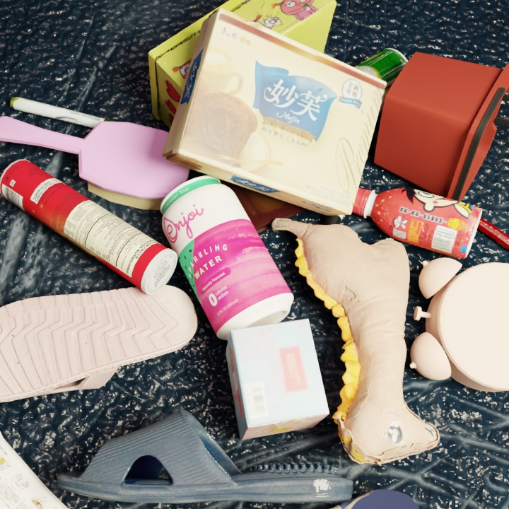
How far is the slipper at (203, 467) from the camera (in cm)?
59.0
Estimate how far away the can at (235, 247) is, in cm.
68.6
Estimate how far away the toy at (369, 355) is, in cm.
65.5
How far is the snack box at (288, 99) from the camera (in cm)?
68.4
